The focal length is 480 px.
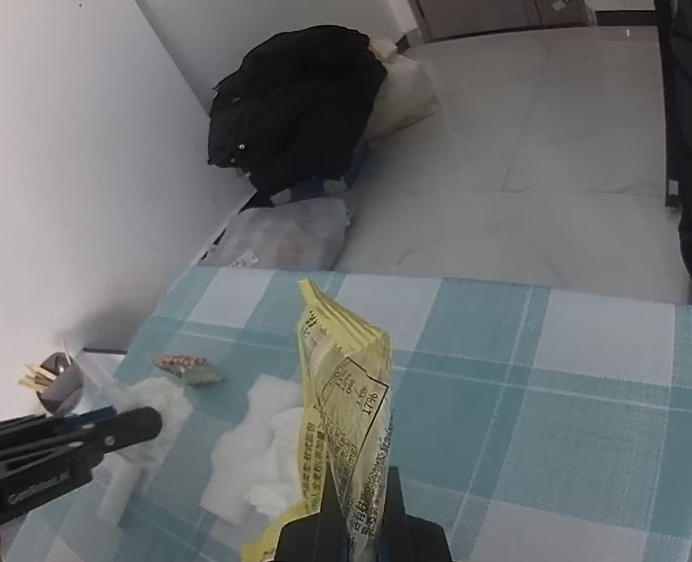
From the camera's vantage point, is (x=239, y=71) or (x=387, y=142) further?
(x=387, y=142)

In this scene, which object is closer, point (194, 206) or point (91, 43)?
point (91, 43)

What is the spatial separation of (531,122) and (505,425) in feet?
4.214

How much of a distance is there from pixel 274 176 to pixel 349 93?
0.277 m

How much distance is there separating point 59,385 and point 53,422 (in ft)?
2.240

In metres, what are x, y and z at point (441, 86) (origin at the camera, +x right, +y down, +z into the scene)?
(0.358, -0.760, 1.713)

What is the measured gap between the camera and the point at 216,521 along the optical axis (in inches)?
9.63

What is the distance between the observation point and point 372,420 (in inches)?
4.95

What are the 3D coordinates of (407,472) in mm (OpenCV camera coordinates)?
(31, 94, 221)

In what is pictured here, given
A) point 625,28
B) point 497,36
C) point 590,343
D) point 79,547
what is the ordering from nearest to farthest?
point 590,343
point 79,547
point 625,28
point 497,36

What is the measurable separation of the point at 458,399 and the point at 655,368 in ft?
0.346

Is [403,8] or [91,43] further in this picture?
[403,8]

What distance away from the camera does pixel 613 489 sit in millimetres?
169

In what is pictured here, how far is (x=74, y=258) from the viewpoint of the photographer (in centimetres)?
97.5

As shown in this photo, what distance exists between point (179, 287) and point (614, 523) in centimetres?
41.4

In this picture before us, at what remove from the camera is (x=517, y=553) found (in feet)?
0.552

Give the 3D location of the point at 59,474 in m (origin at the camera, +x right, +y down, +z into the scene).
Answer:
(-0.125, 0.078, 0.167)

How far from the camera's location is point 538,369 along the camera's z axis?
230 millimetres

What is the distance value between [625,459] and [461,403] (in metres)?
0.090

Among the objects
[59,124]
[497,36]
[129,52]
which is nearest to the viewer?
[59,124]

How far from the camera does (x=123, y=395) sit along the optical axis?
368mm

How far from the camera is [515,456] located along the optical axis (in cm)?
20.2

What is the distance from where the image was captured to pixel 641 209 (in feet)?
2.832
